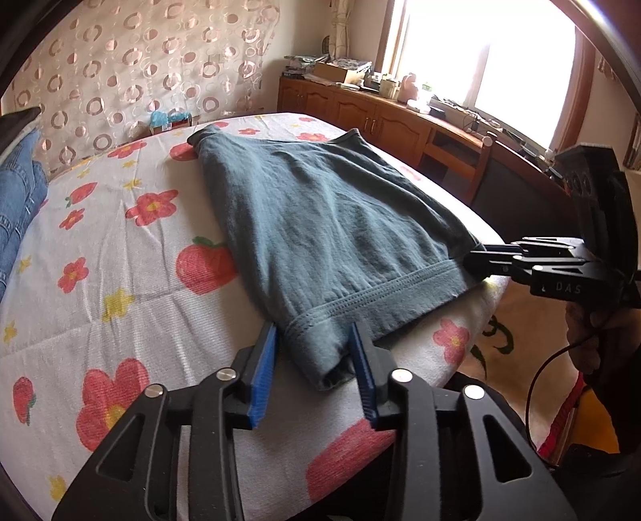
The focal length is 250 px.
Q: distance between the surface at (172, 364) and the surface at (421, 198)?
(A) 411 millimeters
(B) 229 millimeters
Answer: (B)
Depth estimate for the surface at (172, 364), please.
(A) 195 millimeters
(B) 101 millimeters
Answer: (B)
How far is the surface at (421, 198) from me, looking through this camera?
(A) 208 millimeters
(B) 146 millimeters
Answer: (A)
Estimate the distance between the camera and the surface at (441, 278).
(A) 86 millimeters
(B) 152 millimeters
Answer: (B)
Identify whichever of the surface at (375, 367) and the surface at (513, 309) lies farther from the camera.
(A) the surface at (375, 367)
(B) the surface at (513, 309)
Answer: (B)
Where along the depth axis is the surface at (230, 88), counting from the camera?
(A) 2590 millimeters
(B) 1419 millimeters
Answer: (B)
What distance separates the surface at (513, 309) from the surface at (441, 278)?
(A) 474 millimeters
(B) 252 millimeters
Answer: (A)
